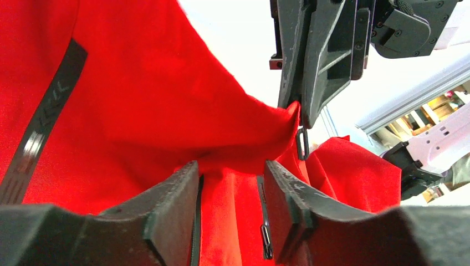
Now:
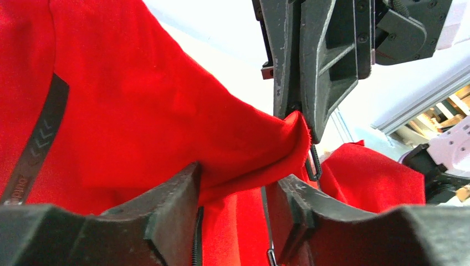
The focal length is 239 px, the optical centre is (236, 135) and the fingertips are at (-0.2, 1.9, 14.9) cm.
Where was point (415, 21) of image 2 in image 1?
[421, 19]
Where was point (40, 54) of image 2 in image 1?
[58, 18]
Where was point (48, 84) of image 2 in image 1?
[65, 48]
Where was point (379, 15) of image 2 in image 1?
[386, 14]
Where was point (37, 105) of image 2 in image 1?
[52, 68]
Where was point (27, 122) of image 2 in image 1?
[41, 83]
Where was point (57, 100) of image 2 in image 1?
[73, 64]
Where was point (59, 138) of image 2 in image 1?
[73, 99]
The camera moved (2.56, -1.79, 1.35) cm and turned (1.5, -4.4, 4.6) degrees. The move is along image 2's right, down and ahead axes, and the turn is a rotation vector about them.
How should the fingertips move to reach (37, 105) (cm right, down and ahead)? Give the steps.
Same point in image 1: (52, 68)
Lens distortion: small
Without the rotation = (52, 68) rotated by (-1.5, 4.4, -4.6) degrees = (76, 91)
Parallax in x = 76 - 37 = 39 px
Pixels from centre = 76 - 236 = -160 px
Depth = (focal length × move right - pixels from centre × move ahead) / parallax = (239 × 2.56 - (-160) × 1.35) / 39 = (611.84 - (-216)) / 39 = 827.84 / 39 = 21.2 cm
Right of the camera ≈ -17.9 cm
Down from the camera ≈ -2.7 cm
From the fingertips = (right, down, depth) - fingertips = (-17.9, -2.7, 21.2) - (-0.2, 1.9, 14.9) = (-17.7, -4.6, 6.3) cm
Would closing now pinch that exact spot? no
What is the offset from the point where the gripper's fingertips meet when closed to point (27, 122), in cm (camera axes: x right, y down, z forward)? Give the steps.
Same point in image 1: (41, 83)
Lens distortion: small
Without the rotation = (41, 83) rotated by (-1.5, 4.4, -4.6) degrees = (68, 106)
Parallax in x = 68 - 27 = 41 px
Pixels from centre = 68 - 236 = -168 px
Depth = (focal length × move right - pixels from centre × move ahead) / parallax = (239 × 2.56 - (-168) × 1.35) / 41 = (611.84 - (-226.8)) / 41 = 838.64 / 41 = 20.5 cm
Right of the camera ≈ -18.1 cm
Down from the camera ≈ -1.1 cm
From the fingertips = (right, down, depth) - fingertips = (-18.1, -1.1, 20.5) - (-0.2, 1.9, 14.9) = (-17.9, -3.0, 5.6) cm
Would closing now pinch that exact spot? no
